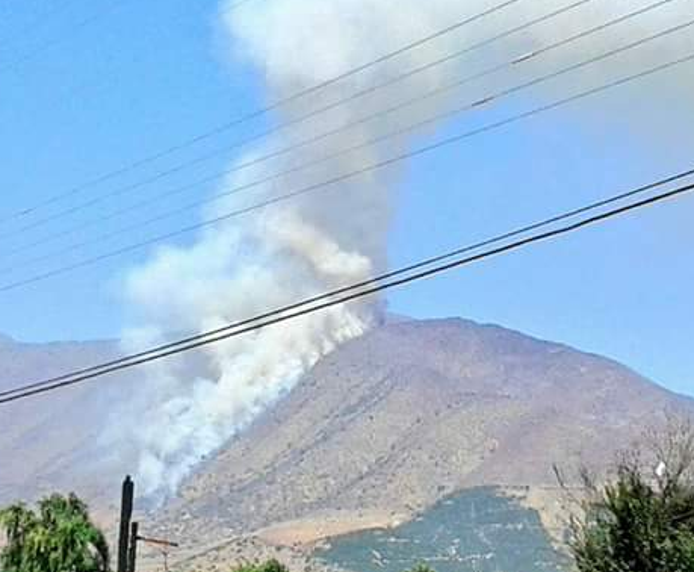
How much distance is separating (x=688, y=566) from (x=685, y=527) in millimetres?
1130

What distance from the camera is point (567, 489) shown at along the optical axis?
101ft

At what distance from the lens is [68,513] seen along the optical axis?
68481 mm

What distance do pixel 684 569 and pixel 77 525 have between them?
45.7 meters

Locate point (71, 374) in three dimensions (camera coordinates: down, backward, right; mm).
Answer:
(1457, -21758, -4529)

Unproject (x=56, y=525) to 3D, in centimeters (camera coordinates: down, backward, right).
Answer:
(1209, -6667, -1464)

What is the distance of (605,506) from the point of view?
28.0 metres

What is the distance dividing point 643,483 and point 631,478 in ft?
0.93

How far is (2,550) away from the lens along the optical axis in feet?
235

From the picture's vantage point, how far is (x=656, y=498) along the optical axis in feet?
90.9

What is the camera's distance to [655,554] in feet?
87.4

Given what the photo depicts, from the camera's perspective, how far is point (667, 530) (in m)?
27.0

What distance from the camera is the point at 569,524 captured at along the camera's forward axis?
1161 inches

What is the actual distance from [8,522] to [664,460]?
46703mm

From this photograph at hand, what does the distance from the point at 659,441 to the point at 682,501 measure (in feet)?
7.66

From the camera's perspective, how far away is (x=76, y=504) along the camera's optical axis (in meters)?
69.5

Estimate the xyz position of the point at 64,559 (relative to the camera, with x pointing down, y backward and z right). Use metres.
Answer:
(13.43, -65.03, -13.91)

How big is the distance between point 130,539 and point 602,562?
1193 centimetres
